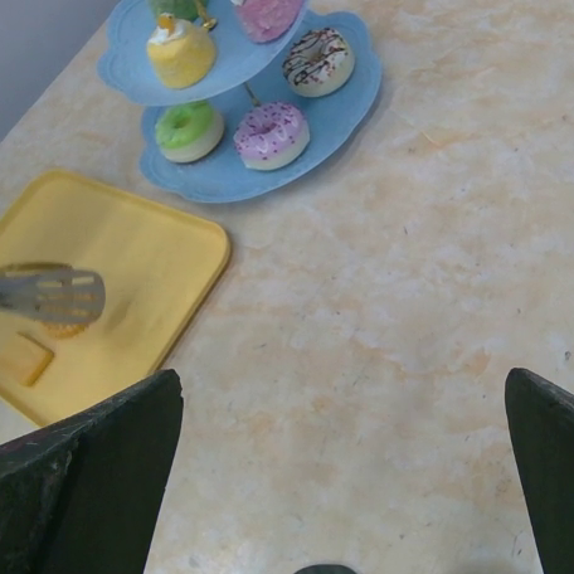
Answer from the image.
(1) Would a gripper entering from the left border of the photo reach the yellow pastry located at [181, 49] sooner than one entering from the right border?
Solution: yes
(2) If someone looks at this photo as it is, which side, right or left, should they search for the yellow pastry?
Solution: left
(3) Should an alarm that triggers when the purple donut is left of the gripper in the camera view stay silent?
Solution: no
